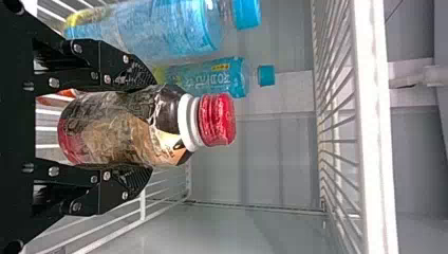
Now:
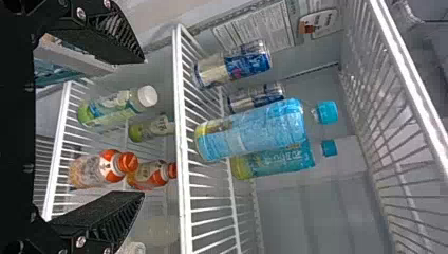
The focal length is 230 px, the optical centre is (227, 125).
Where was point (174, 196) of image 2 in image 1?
hidden
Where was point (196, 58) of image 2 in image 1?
out of view
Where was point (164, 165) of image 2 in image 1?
hidden
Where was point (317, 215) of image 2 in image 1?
[252, 154]
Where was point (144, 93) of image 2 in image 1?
out of view
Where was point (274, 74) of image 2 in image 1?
out of view
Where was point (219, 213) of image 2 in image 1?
hidden
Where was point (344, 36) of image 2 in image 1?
out of view
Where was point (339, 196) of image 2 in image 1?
[279, 136]
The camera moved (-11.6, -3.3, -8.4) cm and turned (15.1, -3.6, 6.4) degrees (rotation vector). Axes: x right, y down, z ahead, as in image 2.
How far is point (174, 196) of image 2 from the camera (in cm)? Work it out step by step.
Match in image 1: hidden, so can't triangulate
Estimated depth ≈ 69.1 cm
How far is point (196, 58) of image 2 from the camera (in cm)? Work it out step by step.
Match in image 1: out of view, so can't triangulate
Estimated depth ≈ 43.1 cm
